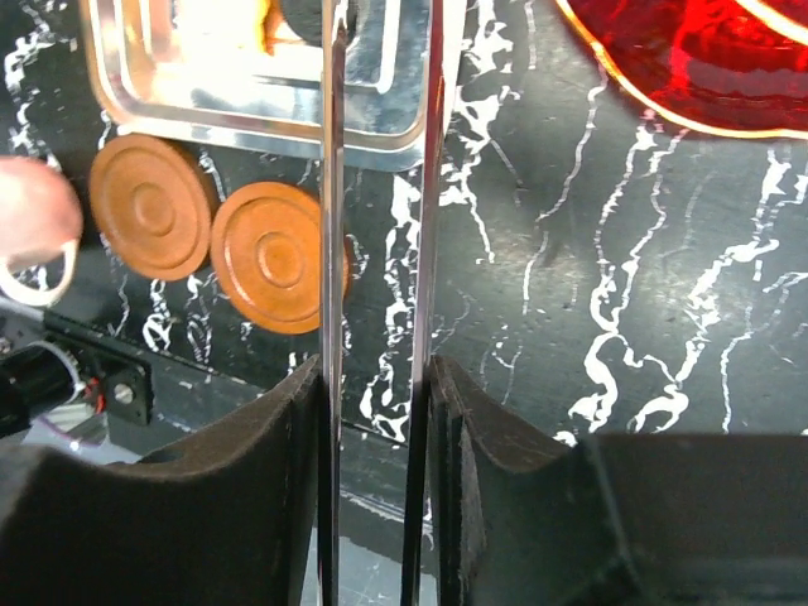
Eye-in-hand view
- How far is it, along the gripper's heading, from the fingertips to the tray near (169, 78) (centimeters)? Answer in JSON.
- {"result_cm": 25.5}
- L/R offset to the tray from the tips (centimeters)? Answer in JSON. Count right as positive.
- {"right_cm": -14.8}
